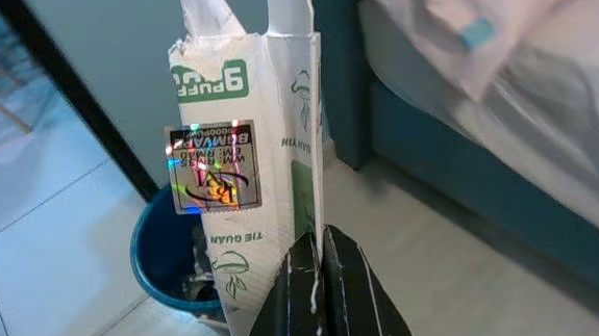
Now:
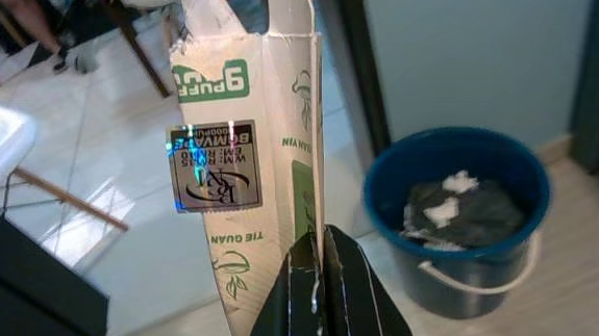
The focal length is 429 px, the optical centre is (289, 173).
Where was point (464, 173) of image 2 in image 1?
hidden
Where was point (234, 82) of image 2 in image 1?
moved
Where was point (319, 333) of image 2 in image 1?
on the gripper
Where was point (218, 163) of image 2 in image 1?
moved
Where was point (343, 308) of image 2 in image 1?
on the gripper
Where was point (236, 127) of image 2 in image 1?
moved
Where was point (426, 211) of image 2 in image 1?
hidden
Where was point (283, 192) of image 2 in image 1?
moved
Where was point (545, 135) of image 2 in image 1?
hidden
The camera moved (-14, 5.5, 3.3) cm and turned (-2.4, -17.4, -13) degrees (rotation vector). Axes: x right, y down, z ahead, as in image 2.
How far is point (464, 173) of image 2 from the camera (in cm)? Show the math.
Match in image 1: hidden, so can't triangulate
Estimated depth ≈ 80.3 cm
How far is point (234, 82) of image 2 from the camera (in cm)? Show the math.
Match in image 1: it moved, so can't triangulate
Estimated depth ≈ 12.3 cm
